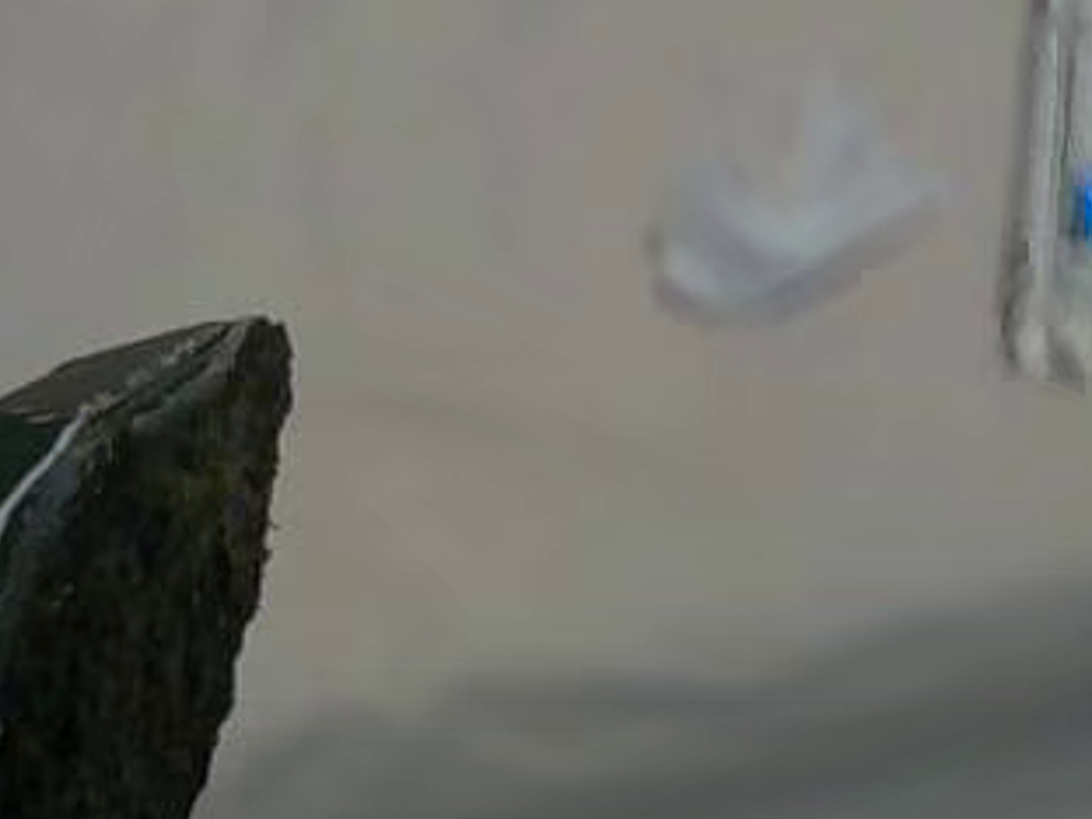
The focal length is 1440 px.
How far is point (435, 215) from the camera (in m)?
0.464
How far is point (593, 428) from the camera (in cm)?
41.6
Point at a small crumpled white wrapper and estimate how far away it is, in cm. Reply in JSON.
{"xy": [785, 215], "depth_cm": 43.0}
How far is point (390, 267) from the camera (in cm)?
45.8
